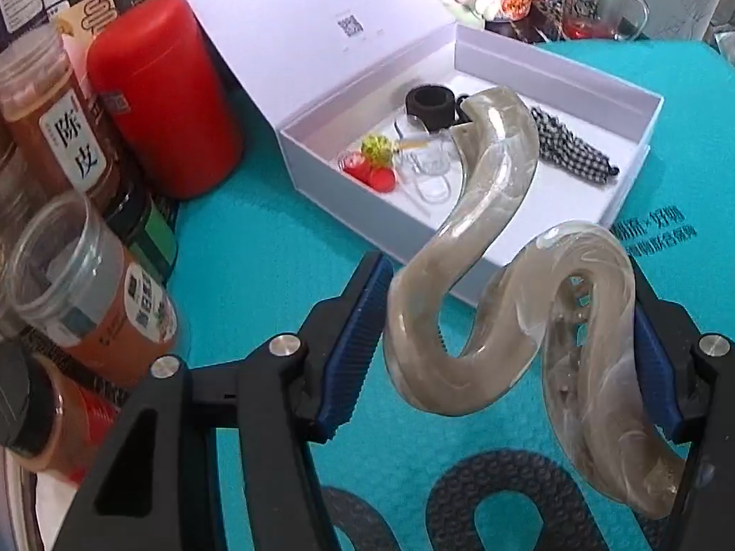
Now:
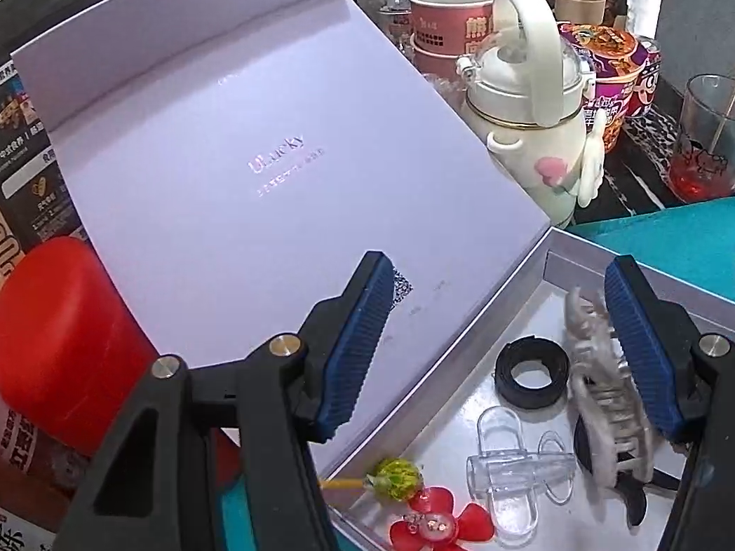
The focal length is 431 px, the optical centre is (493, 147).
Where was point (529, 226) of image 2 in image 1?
[440, 17]
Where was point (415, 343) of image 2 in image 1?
[361, 55]
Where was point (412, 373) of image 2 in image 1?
[358, 70]
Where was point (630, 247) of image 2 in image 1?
hidden
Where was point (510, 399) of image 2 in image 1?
[420, 115]
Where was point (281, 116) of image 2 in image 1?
out of view
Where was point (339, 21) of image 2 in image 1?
out of view
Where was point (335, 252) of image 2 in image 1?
[323, 6]
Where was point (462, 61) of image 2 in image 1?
out of view
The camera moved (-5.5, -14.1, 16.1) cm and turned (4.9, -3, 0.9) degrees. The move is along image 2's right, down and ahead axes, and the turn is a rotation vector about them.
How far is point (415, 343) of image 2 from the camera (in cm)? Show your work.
Match in image 1: (361, 55)
Lens distortion: too large to triangulate
Depth by eye: about 19.3 cm
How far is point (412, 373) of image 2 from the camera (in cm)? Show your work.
Match in image 1: (358, 70)
Lens distortion: too large to triangulate
Depth by eye: about 18.5 cm
